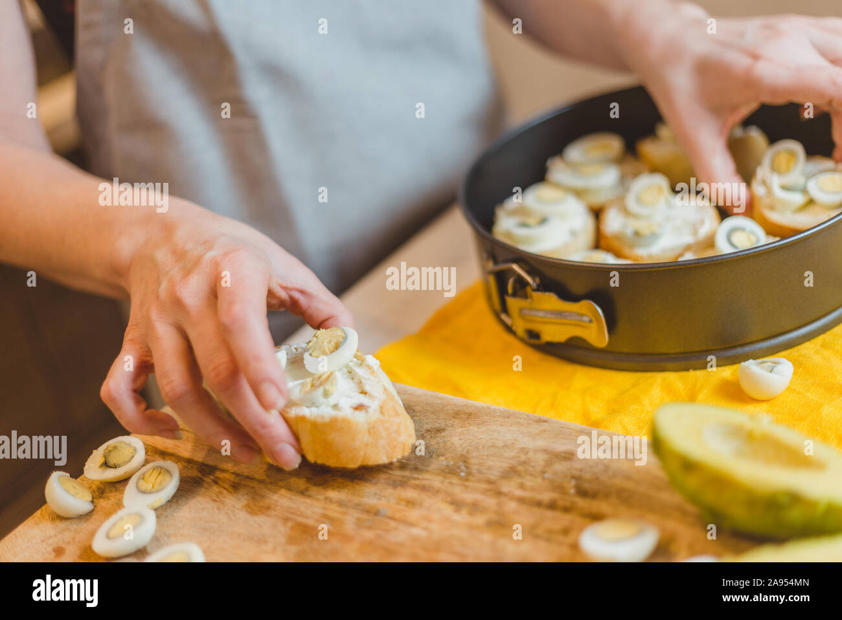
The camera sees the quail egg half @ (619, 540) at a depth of 14.1 in.
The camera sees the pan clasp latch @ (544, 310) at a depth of 17.7 in.
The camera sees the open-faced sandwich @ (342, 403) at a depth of 16.2 in.
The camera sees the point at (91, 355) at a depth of 23.8 in.
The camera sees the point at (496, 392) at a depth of 18.3 in.
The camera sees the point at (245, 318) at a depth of 14.7 in.
